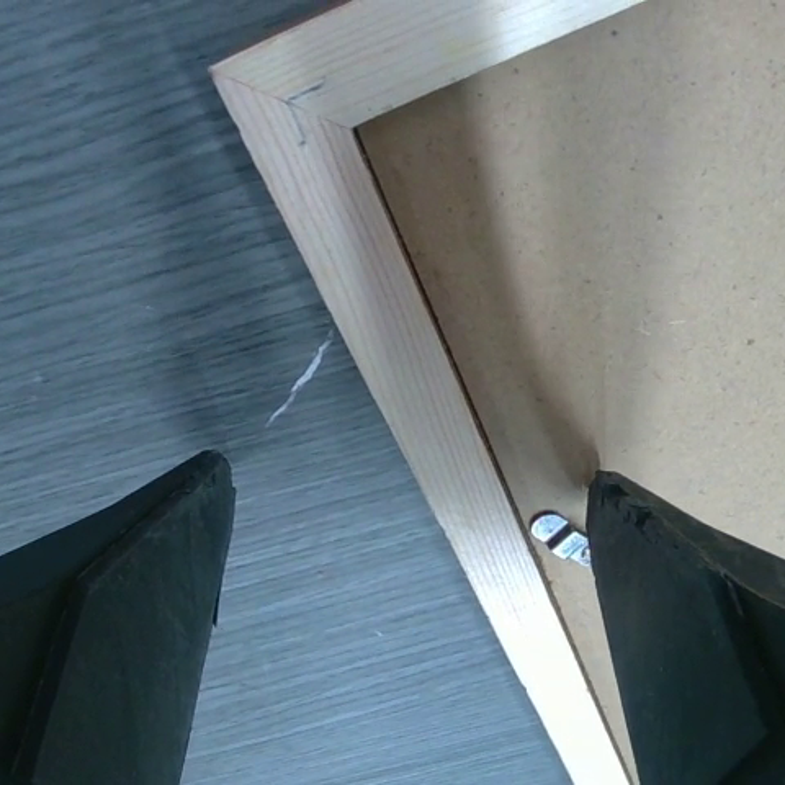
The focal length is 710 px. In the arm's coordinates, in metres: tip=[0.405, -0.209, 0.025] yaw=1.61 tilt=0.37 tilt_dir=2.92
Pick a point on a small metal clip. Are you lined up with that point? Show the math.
Small metal clip: at (553, 530)
Going straight down, the gripper lands at: (407, 465)
Error right in the picture: about 0.036 m
Error up in the picture: about -0.024 m
Picture right, in the arm's axes = (cos(yaw), sin(yaw)) = (cos(1.61), sin(1.61)) = (-0.039, 0.999)
Picture up, in the arm's axes = (-sin(yaw), cos(yaw)) = (-0.999, -0.039)
Move = error right * picture right + error up * picture up = 0.036 * (-0.039, 0.999) + (-0.024) * (-0.999, -0.039) = (0.023, 0.037) m
Goal = tip + move = (0.405, -0.209) + (0.023, 0.037) = (0.428, -0.172) m
Length of the move = sqrt(0.023^2 + 0.037^2) = 0.044 m
Lined up (within 0.02 m)? 0.044 >= 0.02, so no
